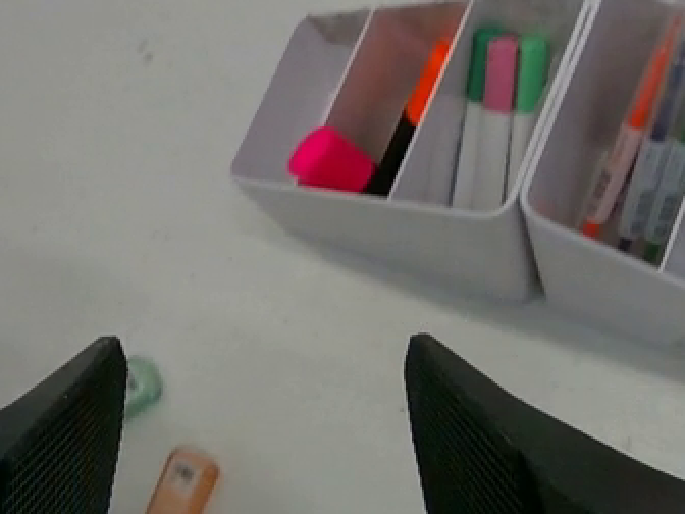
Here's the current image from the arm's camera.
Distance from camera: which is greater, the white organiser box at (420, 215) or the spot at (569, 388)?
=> The spot at (569, 388)
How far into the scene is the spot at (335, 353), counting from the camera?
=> Around 16.3 inches
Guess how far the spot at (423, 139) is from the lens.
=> Around 12.6 inches
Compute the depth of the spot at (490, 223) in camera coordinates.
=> Around 11.1 inches
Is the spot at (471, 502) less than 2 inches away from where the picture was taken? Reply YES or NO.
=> NO
